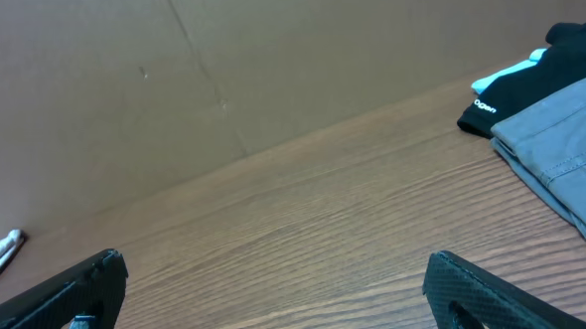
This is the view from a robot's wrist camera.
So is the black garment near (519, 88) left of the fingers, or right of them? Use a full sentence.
To center on the black garment, the arm must translate right.

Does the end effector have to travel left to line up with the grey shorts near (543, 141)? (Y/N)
N

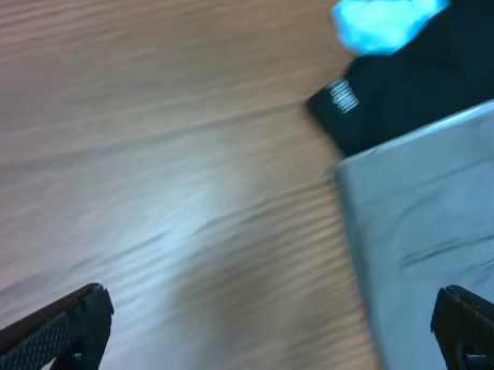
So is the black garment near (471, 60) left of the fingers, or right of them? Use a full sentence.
To center on the black garment, the arm must translate right.

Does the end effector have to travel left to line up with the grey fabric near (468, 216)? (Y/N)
N

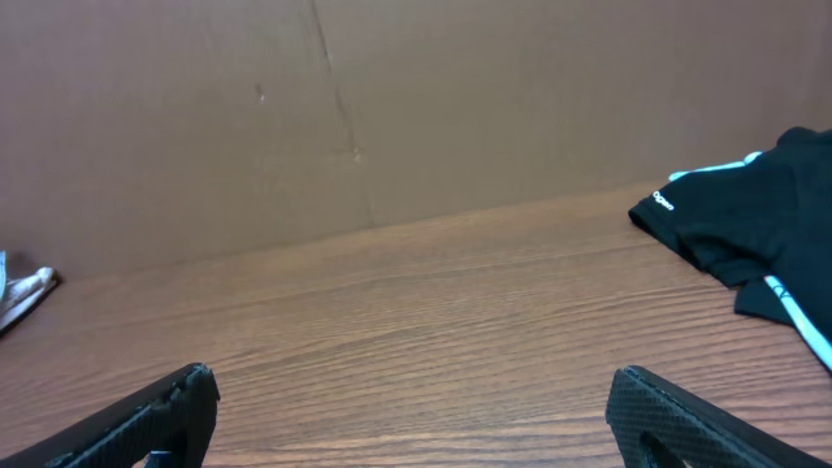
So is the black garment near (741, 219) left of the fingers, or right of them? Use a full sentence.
To center on the black garment near (741, 219), the arm must translate right.

